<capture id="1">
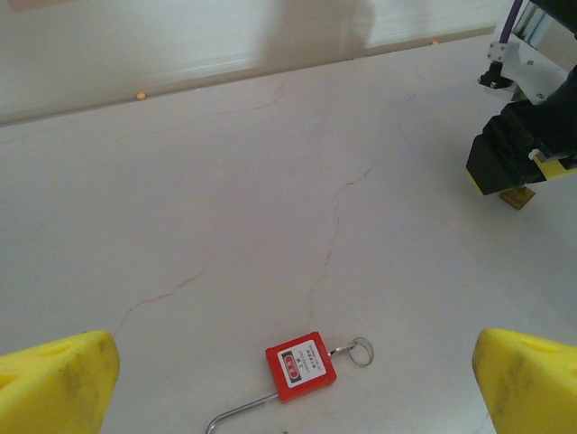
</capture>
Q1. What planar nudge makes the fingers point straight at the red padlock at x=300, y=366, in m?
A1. 0.006 to the right, 0.145 down

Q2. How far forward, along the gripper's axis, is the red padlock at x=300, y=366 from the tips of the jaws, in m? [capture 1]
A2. 0.122

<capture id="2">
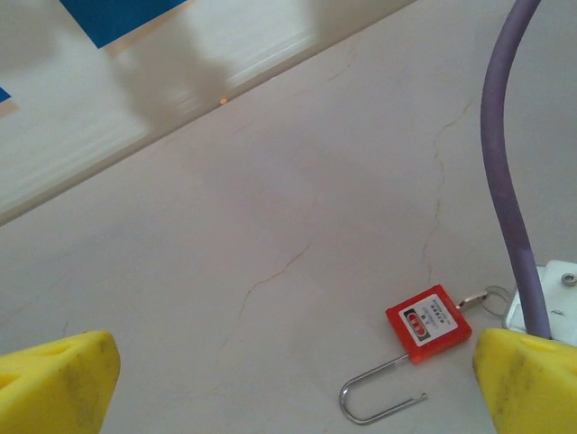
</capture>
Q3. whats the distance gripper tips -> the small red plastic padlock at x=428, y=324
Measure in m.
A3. 0.182

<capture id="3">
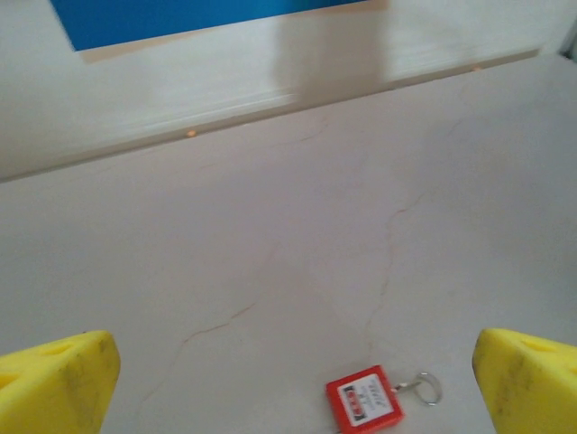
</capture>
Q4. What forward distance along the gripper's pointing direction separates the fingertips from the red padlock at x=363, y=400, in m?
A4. 0.101

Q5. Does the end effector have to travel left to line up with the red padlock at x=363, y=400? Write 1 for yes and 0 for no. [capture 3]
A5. 0

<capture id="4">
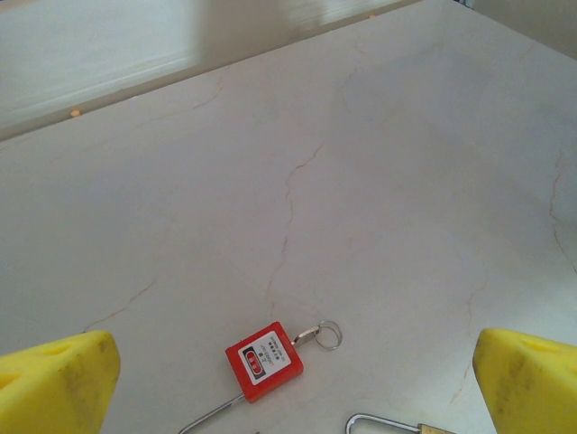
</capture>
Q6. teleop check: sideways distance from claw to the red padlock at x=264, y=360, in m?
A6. 0.020 to the left

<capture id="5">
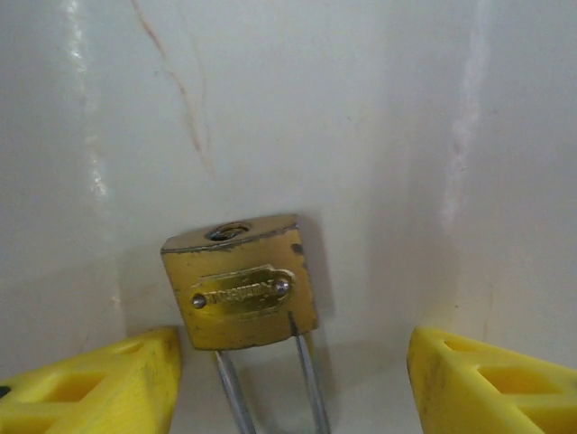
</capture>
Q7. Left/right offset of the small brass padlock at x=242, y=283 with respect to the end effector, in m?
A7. 0.011 to the left

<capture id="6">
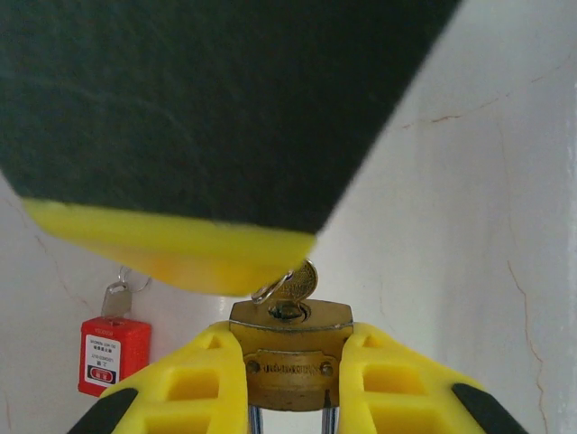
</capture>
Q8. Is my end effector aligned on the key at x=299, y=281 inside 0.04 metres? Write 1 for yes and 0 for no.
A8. 1

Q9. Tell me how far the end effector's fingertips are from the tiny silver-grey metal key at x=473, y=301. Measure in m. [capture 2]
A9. 0.217

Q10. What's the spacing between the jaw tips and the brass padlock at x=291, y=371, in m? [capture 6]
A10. 0.013

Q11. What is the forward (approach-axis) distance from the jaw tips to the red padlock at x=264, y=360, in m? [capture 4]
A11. 0.113

